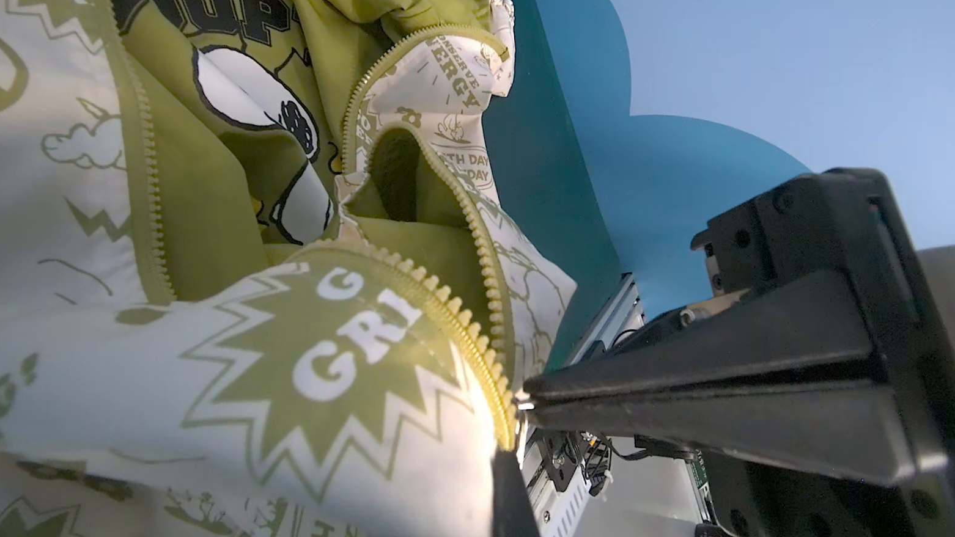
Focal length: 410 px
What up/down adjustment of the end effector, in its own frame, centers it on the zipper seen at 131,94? Go 0.063 m up.
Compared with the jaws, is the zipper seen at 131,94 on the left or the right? Left, that's it.
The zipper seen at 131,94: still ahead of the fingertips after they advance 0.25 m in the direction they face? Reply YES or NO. NO.
